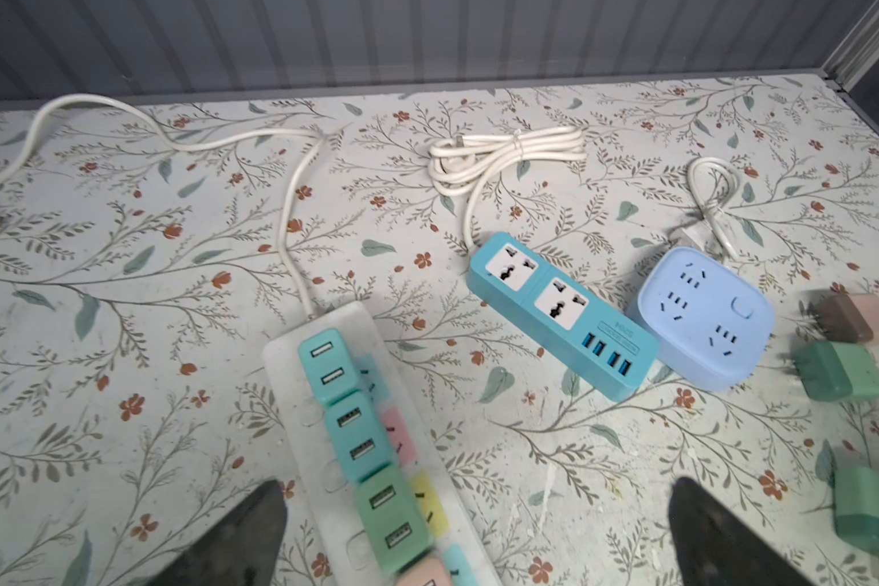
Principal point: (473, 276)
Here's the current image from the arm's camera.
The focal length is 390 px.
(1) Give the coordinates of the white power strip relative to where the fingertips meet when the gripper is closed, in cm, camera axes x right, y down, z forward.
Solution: (-6.2, 10.4, 11.8)
